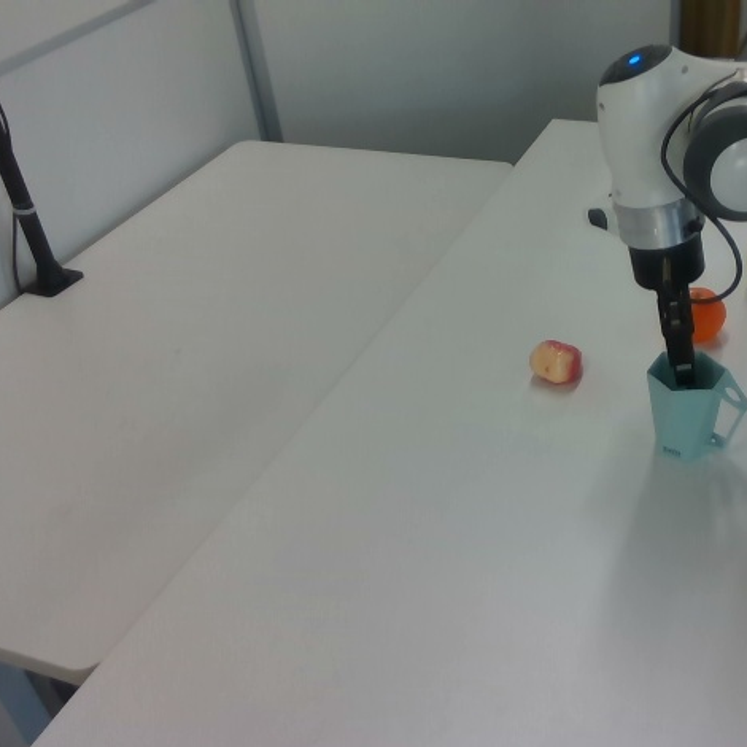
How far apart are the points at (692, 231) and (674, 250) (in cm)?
2.7
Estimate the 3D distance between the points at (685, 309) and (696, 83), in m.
0.237
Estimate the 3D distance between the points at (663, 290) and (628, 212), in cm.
9.5
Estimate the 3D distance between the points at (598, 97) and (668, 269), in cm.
18.5
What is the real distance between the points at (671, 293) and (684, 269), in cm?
2.8
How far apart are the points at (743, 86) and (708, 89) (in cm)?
3.9
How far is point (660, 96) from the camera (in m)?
0.872
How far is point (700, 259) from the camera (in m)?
0.987
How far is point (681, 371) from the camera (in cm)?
104.0
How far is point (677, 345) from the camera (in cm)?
99.6
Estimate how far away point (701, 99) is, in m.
0.883
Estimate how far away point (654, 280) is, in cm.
99.0
